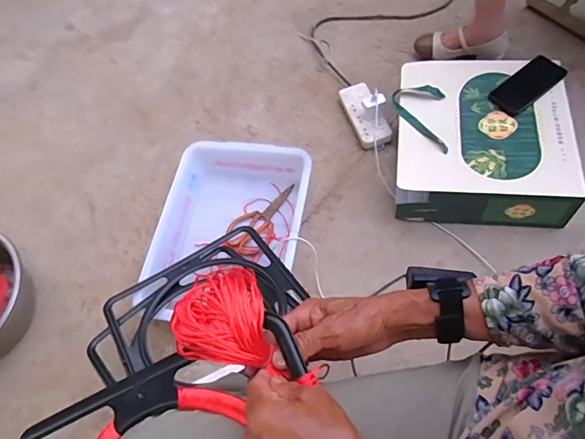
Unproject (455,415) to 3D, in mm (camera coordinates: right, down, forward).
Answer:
(145, 175, 386)

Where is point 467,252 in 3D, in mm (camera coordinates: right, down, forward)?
(377, 71, 933)

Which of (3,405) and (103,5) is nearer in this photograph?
(3,405)

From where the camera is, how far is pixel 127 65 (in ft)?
4.355

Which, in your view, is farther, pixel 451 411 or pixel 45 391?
pixel 45 391

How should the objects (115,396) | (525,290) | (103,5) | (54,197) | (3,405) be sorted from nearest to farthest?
(525,290), (115,396), (3,405), (54,197), (103,5)

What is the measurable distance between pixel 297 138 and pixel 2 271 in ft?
2.496

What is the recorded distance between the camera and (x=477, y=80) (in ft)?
3.310

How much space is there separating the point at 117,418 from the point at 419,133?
0.809m

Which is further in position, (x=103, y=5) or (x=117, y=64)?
(x=103, y=5)

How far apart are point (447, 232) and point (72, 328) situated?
32.88 inches

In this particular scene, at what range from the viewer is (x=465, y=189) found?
2.841ft

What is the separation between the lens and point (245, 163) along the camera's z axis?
3.466 feet

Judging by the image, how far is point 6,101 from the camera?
51.34 inches

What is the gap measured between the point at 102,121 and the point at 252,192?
50.2cm

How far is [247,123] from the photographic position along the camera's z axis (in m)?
1.181

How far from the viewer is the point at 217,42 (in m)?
1.362

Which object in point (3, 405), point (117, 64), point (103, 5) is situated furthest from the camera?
point (103, 5)

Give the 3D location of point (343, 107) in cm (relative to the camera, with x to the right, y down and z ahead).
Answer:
(13.8, -29.8, 116.6)

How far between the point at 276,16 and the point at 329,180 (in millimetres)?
622

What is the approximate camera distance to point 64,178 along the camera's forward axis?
1165 mm

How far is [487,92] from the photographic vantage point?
984 mm

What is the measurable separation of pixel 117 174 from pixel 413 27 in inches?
37.04
